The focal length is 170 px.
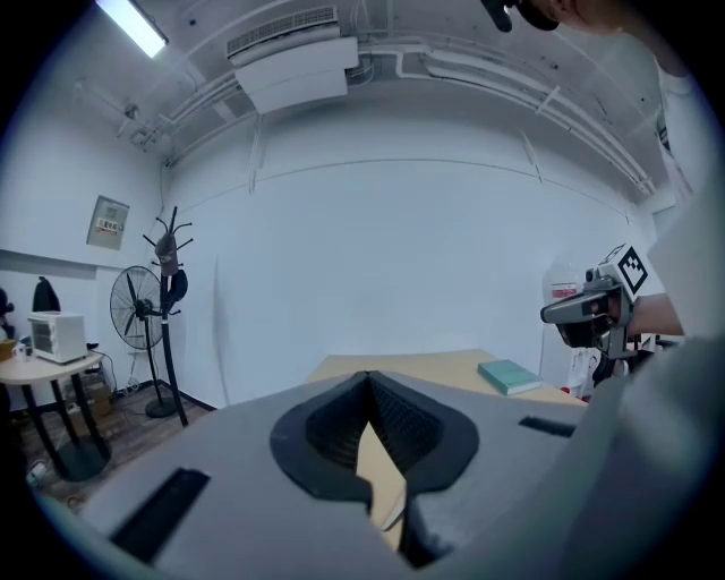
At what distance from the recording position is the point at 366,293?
42.59 inches

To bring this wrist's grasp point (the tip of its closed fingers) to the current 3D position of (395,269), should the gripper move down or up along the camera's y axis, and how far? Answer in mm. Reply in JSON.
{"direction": "up", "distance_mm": 173}

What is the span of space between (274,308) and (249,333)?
0.31 m

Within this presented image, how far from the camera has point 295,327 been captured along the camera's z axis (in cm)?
111.5

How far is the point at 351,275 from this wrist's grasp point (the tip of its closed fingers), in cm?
100.1

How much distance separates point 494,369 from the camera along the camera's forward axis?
59.6 centimetres

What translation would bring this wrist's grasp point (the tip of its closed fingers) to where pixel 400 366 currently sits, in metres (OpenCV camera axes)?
(0.188, 0.368, 0.744)

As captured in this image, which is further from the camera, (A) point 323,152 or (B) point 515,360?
(A) point 323,152

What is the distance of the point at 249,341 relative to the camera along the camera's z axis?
3.755 ft

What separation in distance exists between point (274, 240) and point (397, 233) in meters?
0.89

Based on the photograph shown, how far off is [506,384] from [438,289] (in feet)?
2.20

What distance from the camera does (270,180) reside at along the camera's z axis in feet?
4.00

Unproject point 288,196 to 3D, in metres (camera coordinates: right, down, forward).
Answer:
(-0.591, -0.717, 1.187)

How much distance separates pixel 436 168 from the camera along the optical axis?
1.09 metres

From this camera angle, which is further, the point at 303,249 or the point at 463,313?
the point at 303,249

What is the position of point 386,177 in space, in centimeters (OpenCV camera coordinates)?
(17.0, -81.1, 112.1)

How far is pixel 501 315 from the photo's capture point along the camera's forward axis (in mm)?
990

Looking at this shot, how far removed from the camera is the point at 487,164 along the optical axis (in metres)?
1.05

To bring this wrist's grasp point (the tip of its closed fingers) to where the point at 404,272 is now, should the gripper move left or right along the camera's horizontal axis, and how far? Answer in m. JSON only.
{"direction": "right", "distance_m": 0.255}

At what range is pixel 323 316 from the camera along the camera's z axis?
110.0 cm

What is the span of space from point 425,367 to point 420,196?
1.10 meters

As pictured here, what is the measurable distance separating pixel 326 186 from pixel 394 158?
1.879 feet

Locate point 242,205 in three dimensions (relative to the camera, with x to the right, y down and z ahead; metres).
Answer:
(-1.054, -0.719, 1.229)

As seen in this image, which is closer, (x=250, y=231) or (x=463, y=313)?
(x=463, y=313)

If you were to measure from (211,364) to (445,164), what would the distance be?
261.7 centimetres
